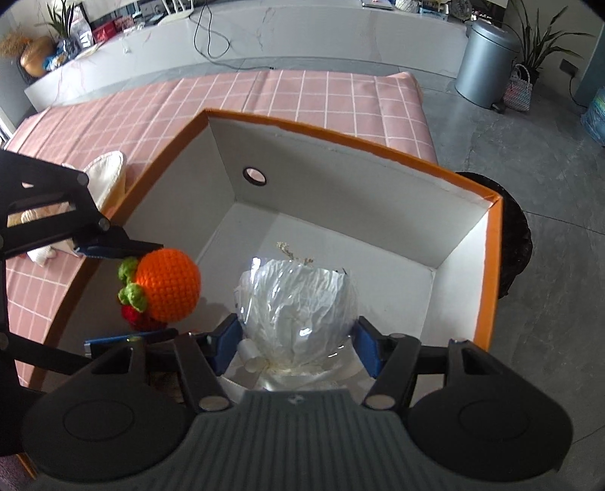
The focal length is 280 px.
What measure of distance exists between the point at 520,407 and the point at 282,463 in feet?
0.19

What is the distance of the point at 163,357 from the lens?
0.08 meters

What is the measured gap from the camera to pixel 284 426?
5.0 cm

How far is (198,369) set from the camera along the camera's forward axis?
70 millimetres

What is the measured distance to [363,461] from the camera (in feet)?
0.13

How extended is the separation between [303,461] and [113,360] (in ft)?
0.22

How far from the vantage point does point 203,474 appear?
0.04m

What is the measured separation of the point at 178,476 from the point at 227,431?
0.01 m

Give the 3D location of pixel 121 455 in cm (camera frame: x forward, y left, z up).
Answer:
(3.5, 3.5, -3.9)

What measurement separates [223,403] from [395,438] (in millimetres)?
39

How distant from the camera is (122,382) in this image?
57mm

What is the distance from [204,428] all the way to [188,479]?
14 mm

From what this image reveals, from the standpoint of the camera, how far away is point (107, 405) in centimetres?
4.8

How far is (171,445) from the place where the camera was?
0.137 ft

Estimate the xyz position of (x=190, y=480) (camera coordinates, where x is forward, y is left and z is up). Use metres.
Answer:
(0.034, 0.019, -0.039)

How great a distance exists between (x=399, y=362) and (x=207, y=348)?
6.6 cm

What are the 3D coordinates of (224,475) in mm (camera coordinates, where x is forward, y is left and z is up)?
(36, 14, -38)

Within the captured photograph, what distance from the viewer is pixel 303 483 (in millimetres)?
36
